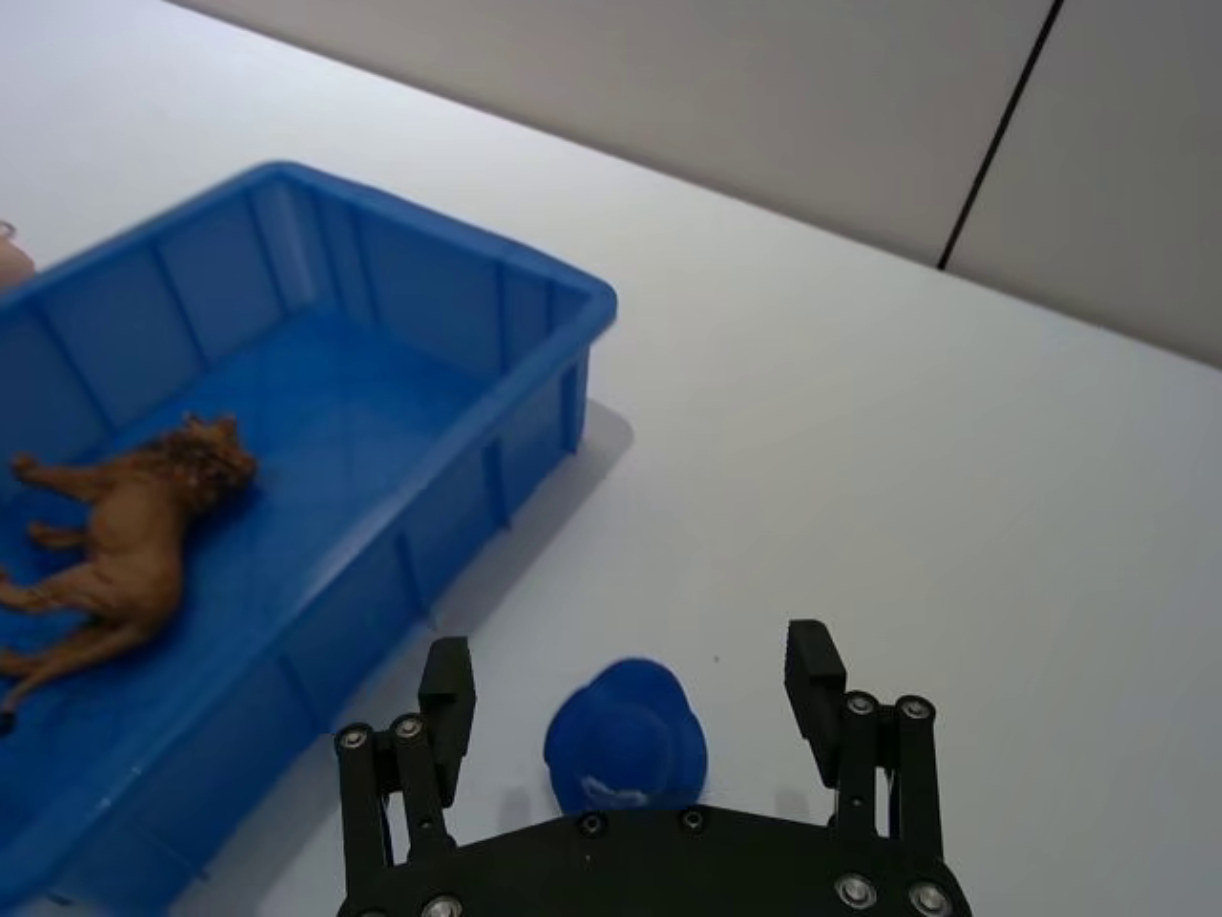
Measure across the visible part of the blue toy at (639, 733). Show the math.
Real size ≈ 4.5 cm
Opposite edges: (544, 738), (702, 730)
Apparent size = √((702 - 544)² + (738 - 730)²) = 158 px
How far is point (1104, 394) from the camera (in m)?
0.356
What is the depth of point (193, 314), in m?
0.311
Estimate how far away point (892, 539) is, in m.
0.296
